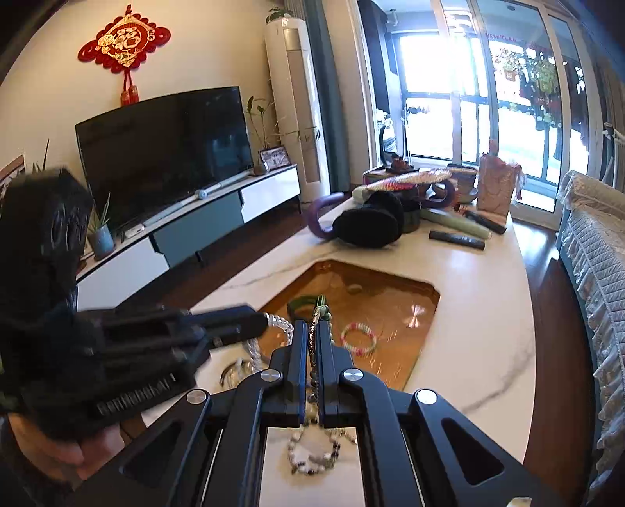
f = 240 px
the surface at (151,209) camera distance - 1081 millimeters.
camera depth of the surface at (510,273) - 382 millimeters.
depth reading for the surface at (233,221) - 1401 millimeters.
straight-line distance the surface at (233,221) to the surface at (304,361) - 1431 millimeters.
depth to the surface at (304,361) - 86 millimeters.
